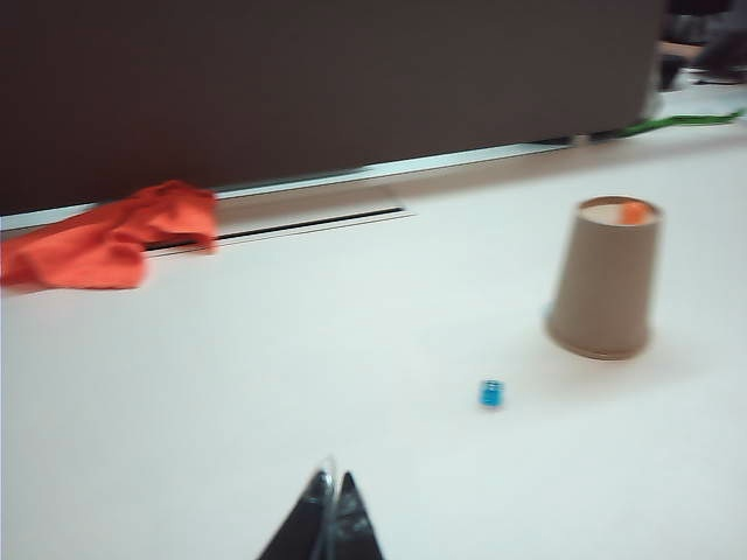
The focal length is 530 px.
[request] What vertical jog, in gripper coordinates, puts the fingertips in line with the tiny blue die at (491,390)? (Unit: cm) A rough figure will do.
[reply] down 13 centimeters
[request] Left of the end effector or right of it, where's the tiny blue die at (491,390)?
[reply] right
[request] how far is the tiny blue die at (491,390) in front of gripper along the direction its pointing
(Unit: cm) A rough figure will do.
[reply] approximately 19 centimeters
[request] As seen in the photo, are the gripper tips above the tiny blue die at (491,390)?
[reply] no
